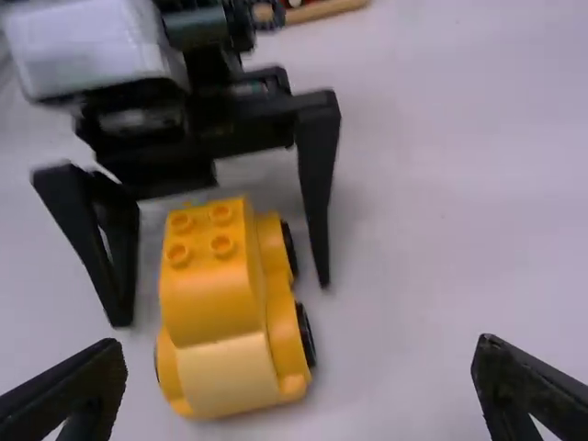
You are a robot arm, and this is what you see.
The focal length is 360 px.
- which farther the taxi at pixel (x=221, y=286) or the spot at pixel (x=369, y=290): the spot at pixel (x=369, y=290)
- true distance the spot at pixel (x=541, y=43) to the spot at pixel (x=417, y=63): 10 centimetres
- camera range to the spot at pixel (x=144, y=314): 18 centimetres
- the spot at pixel (x=541, y=43) depth estimate: 30 centimetres
- the spot at pixel (x=381, y=313) z distance from camera: 16 centimetres
- greater camera distance (the spot at pixel (x=242, y=232), the spot at pixel (x=417, y=63)): the spot at pixel (x=417, y=63)
- distance from camera to the spot at pixel (x=198, y=96): 16 centimetres
- distance the taxi at pixel (x=221, y=286) to the spot at pixel (x=369, y=290): 8 centimetres
